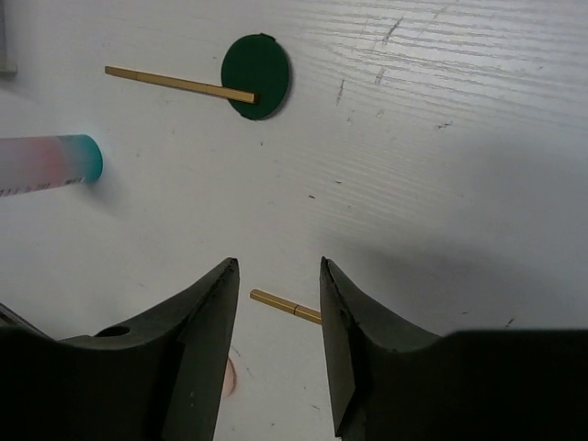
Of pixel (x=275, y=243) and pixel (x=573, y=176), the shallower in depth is pixel (x=573, y=176).
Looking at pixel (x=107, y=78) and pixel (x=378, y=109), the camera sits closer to pixel (x=378, y=109).
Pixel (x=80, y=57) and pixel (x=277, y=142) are 208 mm apart.
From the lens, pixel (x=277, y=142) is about 247 mm away.
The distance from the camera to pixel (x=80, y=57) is 312 mm.
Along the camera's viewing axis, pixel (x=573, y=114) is 172 mm out.
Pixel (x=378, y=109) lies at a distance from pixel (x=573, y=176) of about 106 mm.
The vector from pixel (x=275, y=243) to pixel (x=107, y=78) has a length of 205 mm.
